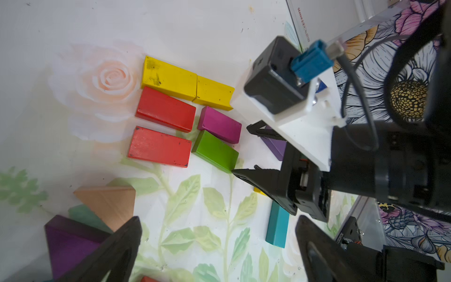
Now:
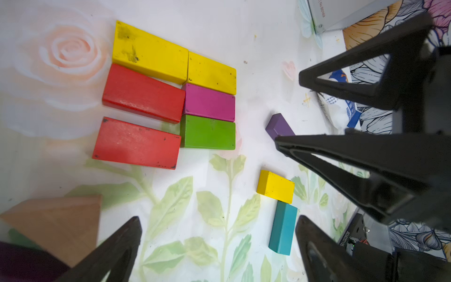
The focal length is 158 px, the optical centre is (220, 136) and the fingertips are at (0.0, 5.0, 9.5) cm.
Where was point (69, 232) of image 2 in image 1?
[115, 208]
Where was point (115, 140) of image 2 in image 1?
[144, 143]
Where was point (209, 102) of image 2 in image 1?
[214, 115]
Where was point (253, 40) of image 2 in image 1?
[248, 64]
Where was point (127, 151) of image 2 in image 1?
[152, 152]
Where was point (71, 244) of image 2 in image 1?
[117, 217]
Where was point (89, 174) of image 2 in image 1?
[123, 170]
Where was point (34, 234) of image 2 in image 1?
[94, 207]
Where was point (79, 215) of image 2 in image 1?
[123, 197]
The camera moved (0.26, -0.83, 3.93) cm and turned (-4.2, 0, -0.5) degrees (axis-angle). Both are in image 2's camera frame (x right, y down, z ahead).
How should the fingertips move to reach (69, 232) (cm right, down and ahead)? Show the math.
Same point in image 1: (115, 208)
Lens distortion: small
With the camera's turn undone = (115, 208) rotated by (4.2, 0, 0.5) degrees = (118, 194)
Shift in x = 118 - 69 = 49 px
Pixels from centre = 118 - 220 = -102 px
Depth = (focal length * move right - pixels from centre * move ahead) / shift = (158 * 0.26 - (-102) * 3.93) / 49 = (41.08 - (-400.86)) / 49 = 441.94 / 49 = 9.0 cm
Right of the camera ~ -8.7 cm
Down from the camera ~ 5.1 cm
From the fingertips = (right, down, depth) - fingertips = (-8.7, 5.1, 9.0) - (0.0, 5.0, 9.5) = (-8.7, 0.1, -0.5) cm
If I closed now, would that point be between the fingertips? no
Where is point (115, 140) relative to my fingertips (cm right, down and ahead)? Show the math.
Same point in image 1: (144, 143)
Lens distortion: small
With the camera's turn undone = (144, 143) rotated by (4.2, 0, 0.5) degrees = (144, 131)
Shift in x = 144 - 115 = 29 px
Pixels from centre = 144 - 220 = -76 px
Depth = (focal length * move right - pixels from centre * move ahead) / shift = (158 * 0.26 - (-76) * 3.93) / 29 = (41.08 - (-298.68)) / 29 = 339.76 / 29 = 11.7 cm
Right of the camera = (x - centre x) * depth / focal length = (115 - 220) * 11.7 / 158 = -7.8 cm
Down from the camera = (y - centre y) * depth / focal length = (140 - 136) * 11.7 / 158 = 0.3 cm
From the fingertips = (right, down, depth) - fingertips = (-7.8, 0.3, 11.7) - (0.0, 5.0, 9.5) = (-7.8, -4.7, 2.2) cm
If I closed now, would that point be between the fingertips? no
